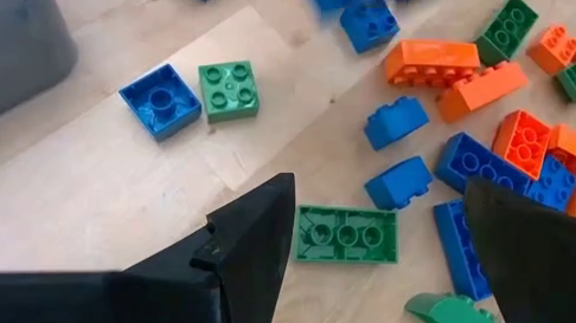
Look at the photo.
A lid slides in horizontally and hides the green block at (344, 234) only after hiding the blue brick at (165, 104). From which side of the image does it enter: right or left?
Left

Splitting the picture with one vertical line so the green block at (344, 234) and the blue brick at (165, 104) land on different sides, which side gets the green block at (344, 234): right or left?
Right

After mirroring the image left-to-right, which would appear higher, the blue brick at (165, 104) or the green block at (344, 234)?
The blue brick

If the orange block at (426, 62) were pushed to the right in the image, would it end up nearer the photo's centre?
No

